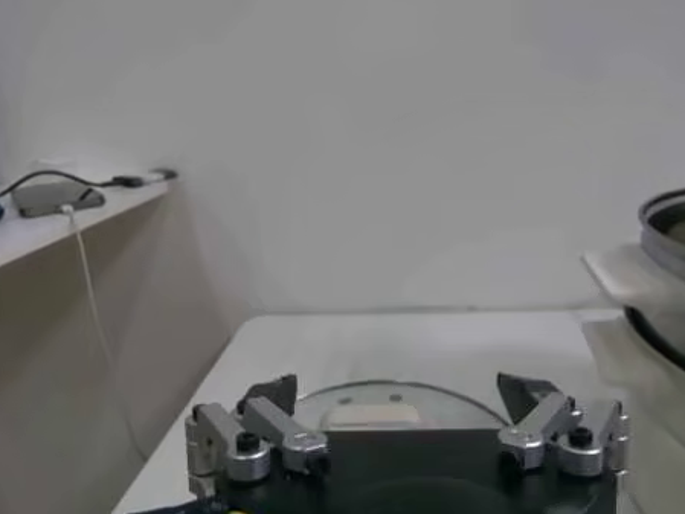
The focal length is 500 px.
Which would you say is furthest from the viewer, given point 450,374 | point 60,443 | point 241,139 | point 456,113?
point 60,443

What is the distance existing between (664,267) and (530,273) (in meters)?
0.40

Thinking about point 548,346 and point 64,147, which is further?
point 64,147

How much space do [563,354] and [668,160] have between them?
0.952 feet

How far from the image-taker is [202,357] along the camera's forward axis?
32.07 inches

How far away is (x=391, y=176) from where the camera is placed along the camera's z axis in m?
0.68

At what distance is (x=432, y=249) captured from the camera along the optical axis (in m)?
0.71

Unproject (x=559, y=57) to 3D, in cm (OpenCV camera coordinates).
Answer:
(26.7, -24.6, 60.3)

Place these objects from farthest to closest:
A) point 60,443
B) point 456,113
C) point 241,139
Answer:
point 60,443
point 241,139
point 456,113

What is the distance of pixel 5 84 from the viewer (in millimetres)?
730

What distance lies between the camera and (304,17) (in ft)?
2.10

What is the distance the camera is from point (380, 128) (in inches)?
26.22

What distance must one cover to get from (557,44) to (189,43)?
469mm

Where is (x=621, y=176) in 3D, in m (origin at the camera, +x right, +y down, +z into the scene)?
(0.367, -0.106, 0.637)

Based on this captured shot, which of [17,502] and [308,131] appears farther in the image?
[17,502]

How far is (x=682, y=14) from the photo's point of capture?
56.6 cm

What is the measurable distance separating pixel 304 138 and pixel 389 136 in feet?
0.38

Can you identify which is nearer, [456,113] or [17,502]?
[456,113]

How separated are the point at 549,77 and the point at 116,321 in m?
0.73

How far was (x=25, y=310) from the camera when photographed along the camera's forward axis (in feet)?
2.74

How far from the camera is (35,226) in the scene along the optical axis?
0.51 metres

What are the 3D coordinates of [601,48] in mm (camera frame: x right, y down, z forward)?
(316, -254, 592)

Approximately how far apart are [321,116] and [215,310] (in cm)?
33.6
